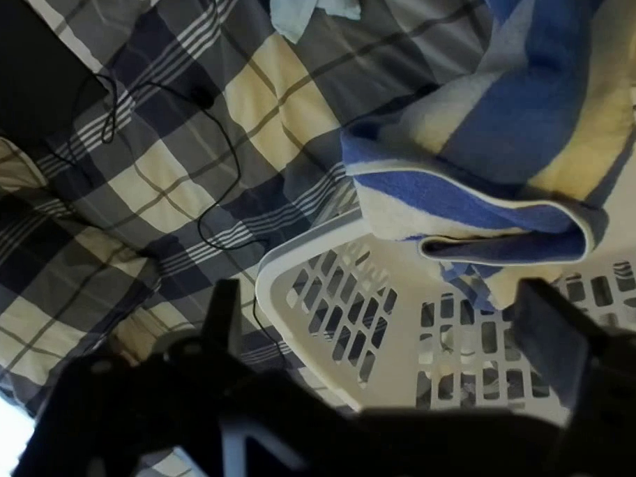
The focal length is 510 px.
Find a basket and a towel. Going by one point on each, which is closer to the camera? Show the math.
Basket: at (381, 328), depth ≈ 84.5 cm
Towel: at (291, 15), depth ≈ 61.4 cm
Compare the depths: 61.4 < 84.5
Closer to the camera: towel
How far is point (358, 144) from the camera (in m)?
0.450
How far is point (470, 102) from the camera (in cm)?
40.4
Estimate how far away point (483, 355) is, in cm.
77.7
